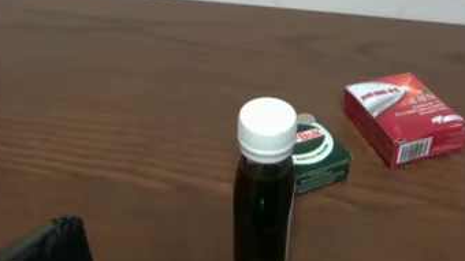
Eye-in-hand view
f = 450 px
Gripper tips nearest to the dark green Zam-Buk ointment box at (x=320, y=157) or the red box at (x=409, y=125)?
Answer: The dark green Zam-Buk ointment box
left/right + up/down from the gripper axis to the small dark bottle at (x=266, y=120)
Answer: 10 mm to the left, 41 mm down
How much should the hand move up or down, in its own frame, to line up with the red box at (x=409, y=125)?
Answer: 116 mm down
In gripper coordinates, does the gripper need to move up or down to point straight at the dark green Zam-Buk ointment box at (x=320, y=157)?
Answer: Down
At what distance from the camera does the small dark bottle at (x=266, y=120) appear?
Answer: 214 mm
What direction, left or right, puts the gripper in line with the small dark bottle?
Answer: Left
